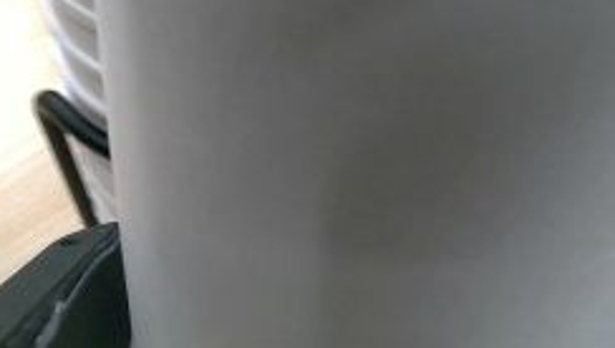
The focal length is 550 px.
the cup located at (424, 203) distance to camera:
4.7 cm
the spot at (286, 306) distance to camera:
5.4 cm
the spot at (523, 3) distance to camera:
4.0 cm
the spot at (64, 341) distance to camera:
6.7 cm
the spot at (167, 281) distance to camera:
6.1 cm
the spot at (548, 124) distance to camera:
4.3 cm
